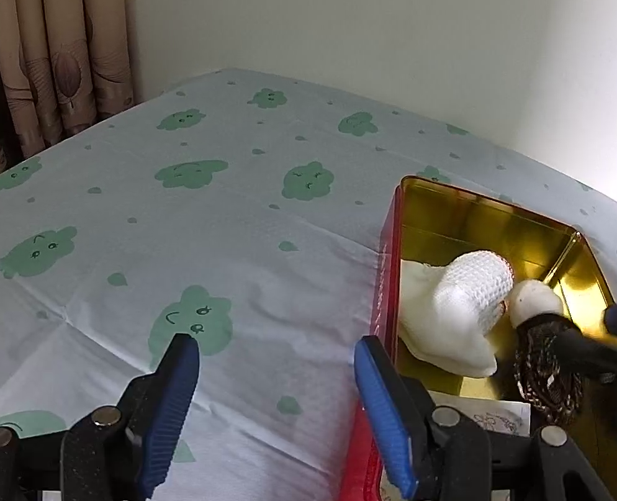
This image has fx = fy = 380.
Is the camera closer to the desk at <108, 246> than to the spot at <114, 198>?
yes

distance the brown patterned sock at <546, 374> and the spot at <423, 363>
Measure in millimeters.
82

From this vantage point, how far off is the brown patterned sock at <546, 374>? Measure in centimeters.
19.3

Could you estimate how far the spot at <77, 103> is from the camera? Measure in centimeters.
58.9

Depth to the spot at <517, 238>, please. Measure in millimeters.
291

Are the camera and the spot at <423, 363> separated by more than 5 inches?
yes

